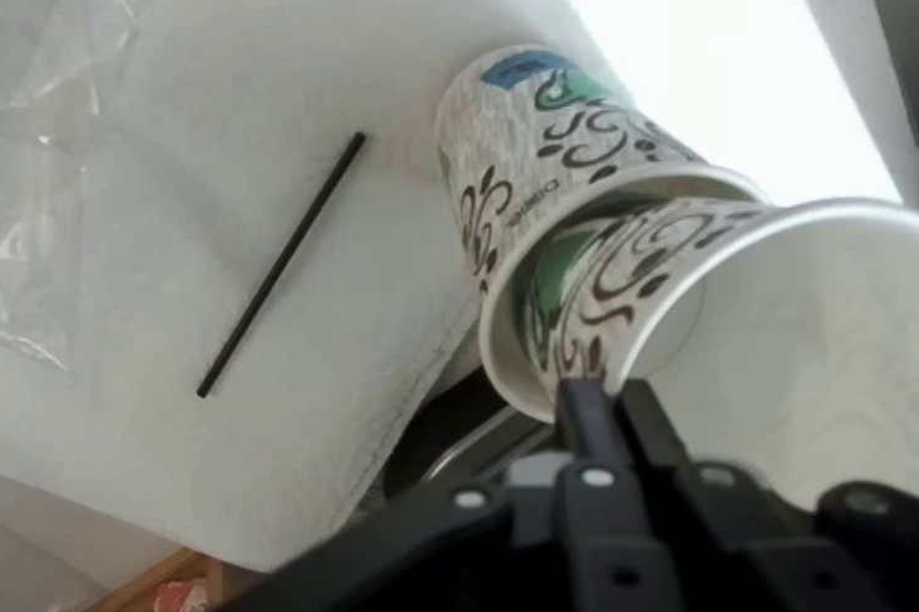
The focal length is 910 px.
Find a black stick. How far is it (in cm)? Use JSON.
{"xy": [356, 142], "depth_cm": 32.5}
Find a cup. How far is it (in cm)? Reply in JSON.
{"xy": [807, 322], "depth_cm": 20.7}
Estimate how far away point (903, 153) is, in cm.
38.2
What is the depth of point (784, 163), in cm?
37.0
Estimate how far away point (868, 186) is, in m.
0.385
